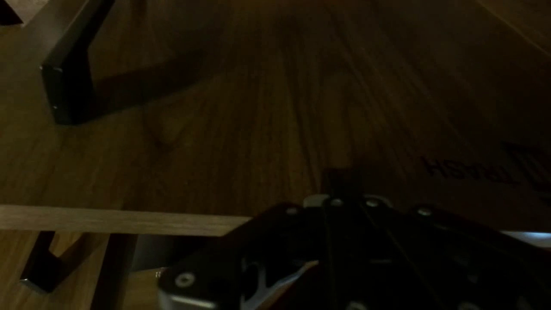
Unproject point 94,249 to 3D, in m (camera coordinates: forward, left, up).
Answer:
(0.344, 0.199, -0.102)

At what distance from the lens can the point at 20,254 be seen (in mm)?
344

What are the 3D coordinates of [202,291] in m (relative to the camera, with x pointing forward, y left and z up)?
(0.083, 0.020, -0.035)

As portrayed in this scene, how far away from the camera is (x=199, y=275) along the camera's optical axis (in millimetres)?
86

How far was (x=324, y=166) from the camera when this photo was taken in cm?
18.4

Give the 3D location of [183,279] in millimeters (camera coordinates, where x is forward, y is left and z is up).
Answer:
(85, 25, -33)

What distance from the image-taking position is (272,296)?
0.111 meters

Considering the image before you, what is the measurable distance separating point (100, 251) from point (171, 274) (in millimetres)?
312

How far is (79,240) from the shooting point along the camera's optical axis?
0.351 metres

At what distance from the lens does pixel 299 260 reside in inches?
4.85

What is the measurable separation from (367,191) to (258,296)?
0.093 meters

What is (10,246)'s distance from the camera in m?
0.350

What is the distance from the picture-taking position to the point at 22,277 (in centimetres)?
29.3

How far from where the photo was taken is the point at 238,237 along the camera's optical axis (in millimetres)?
103
